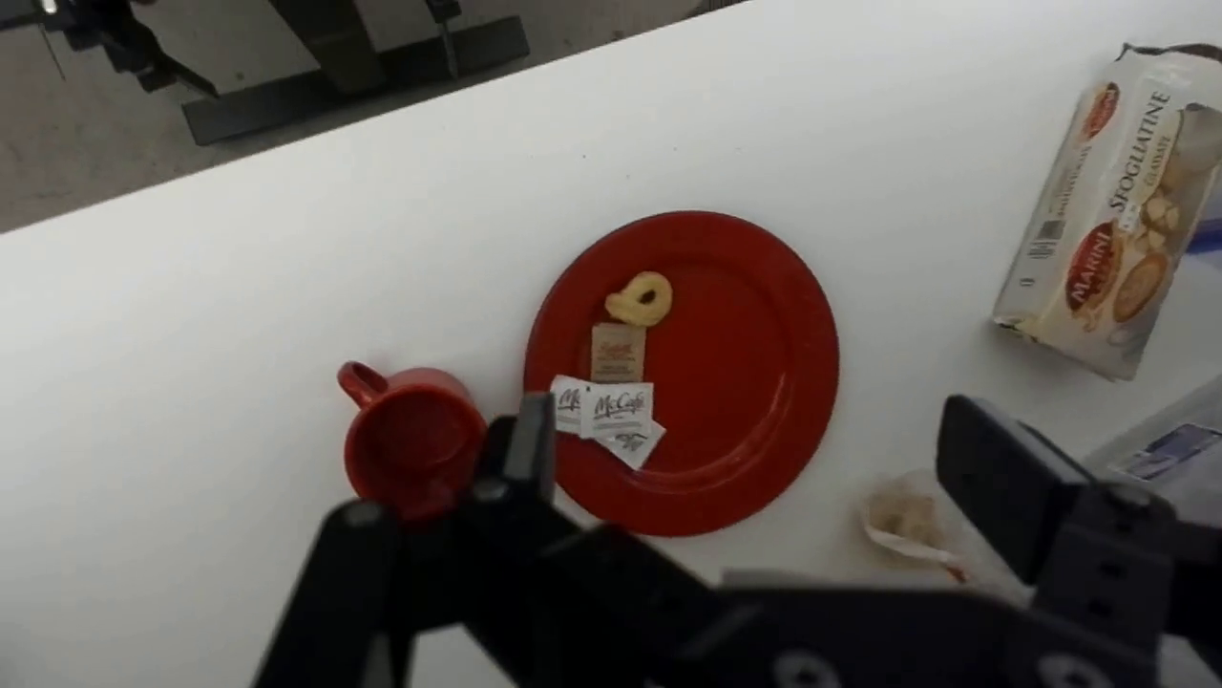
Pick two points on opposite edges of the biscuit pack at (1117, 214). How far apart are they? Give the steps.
True size ≈ 25.5 cm
Edges: (1059, 352), (1190, 43)
Size in the image = √((1190 - 1059)² + (352 - 43)²) = 336 px
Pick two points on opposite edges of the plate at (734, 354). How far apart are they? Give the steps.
True size ≈ 25.6 cm
Edges: (630, 222), (740, 520)
Size in the image = √((740 - 630)² + (520 - 222)²) = 318 px
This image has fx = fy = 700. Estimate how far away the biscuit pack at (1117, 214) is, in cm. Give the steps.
Depth = focal length × true size / size in the image = 700 × 25.5 / 336 = 53.1 cm
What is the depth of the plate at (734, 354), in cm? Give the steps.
Depth = focal length × true size / size in the image = 700 × 25.6 / 318 = 56.4 cm
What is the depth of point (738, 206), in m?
0.551
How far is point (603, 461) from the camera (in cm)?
55.3
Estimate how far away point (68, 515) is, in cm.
48.8
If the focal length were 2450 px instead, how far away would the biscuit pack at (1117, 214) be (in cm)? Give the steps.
Depth = focal length × true size / size in the image = 2450 × 25.5 / 336 = 185.9 cm
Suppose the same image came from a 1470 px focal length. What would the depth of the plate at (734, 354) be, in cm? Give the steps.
Depth = focal length × true size / size in the image = 1470 × 25.6 / 318 = 118.3 cm
